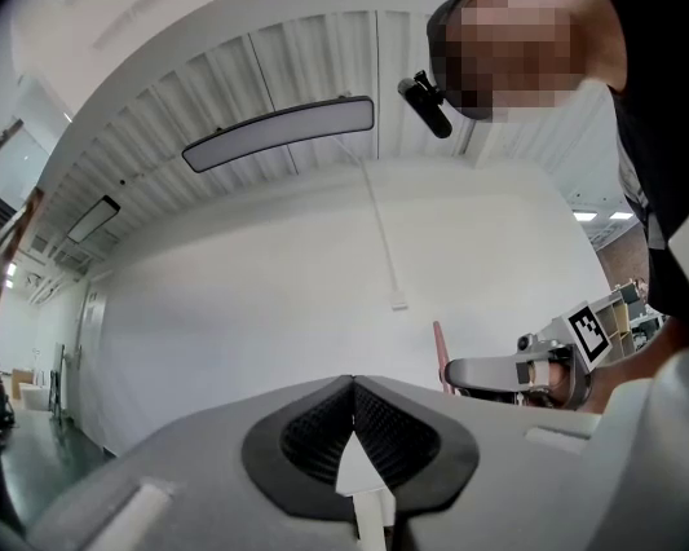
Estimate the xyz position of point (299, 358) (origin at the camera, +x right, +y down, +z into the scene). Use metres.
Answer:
(-0.271, 0.493, 1.086)

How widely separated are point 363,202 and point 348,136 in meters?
0.649

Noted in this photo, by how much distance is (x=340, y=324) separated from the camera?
114.6cm

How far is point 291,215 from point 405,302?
113.7 centimetres

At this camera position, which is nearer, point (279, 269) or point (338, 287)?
point (338, 287)

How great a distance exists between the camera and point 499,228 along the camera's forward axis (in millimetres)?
1279

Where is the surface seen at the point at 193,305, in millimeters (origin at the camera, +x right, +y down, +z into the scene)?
(-1225, 236, 1353)

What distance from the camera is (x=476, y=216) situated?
134.7cm

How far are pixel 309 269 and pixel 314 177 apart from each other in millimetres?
985

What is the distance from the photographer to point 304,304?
1227mm

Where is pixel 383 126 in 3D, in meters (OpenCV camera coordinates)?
(0.326, -1.309, 1.454)

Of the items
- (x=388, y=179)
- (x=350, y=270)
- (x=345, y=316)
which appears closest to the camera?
(x=345, y=316)

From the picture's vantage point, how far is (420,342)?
1034mm

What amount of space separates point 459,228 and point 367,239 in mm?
707

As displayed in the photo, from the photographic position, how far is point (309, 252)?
1.389m

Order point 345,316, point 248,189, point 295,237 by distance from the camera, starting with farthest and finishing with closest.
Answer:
1. point 248,189
2. point 295,237
3. point 345,316

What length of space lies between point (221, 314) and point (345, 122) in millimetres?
1542

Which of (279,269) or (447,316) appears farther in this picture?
(279,269)

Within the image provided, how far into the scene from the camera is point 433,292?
45.12 inches

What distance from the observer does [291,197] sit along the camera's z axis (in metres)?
1.673

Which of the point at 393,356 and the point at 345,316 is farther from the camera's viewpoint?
the point at 345,316

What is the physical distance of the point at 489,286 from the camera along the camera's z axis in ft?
3.636

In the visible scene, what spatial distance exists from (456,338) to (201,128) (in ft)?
8.011
